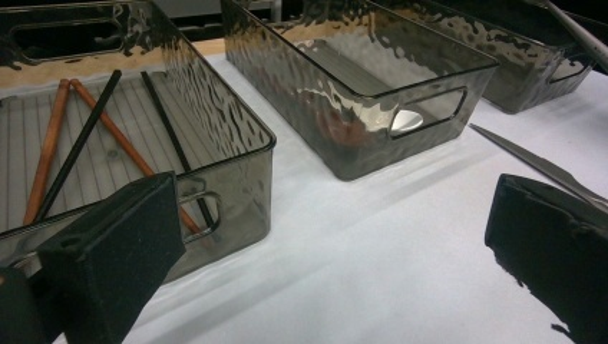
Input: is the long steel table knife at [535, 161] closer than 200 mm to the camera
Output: No.
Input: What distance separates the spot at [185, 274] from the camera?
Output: Roughly 180 mm from the viewpoint.
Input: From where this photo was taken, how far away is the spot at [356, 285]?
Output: The spot at [356, 285] sits about 185 mm away.
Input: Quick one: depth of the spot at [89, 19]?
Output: The spot at [89, 19] sits about 286 mm away.
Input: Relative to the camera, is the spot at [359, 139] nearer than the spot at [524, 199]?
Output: No.
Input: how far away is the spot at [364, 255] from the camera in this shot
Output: About 201 mm.
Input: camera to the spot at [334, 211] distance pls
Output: Looks like 226 mm.
